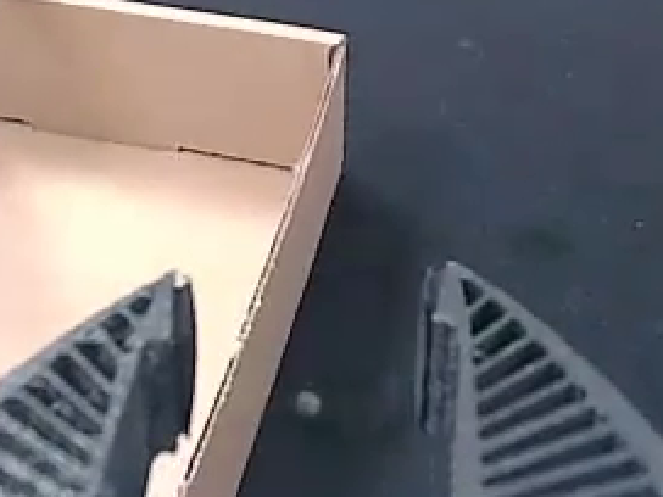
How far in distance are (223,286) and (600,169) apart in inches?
4.30

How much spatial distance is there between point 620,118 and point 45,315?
169 millimetres

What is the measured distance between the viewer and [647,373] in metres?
0.266

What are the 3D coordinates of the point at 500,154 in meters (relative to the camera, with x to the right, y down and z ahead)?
(0.048, -0.026, 0.309)

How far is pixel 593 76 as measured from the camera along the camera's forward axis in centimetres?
32.8

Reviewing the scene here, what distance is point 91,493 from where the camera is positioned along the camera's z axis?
9.9 centimetres

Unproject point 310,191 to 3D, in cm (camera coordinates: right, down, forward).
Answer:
(-0.5, -1.4, 26.9)

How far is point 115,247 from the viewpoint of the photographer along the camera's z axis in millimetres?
293

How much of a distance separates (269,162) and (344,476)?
9.7 centimetres

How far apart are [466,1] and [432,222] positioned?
93mm

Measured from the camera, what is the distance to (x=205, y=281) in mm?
286

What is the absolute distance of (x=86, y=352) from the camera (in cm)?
11.9

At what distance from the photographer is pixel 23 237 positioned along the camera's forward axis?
0.296 m

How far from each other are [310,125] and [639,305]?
0.097 meters

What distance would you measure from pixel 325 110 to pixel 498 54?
0.086 meters

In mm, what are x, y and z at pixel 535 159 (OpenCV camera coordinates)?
(57, -25, 308)

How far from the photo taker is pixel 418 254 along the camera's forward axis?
11.38 inches

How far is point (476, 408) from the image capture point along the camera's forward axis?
0.360ft
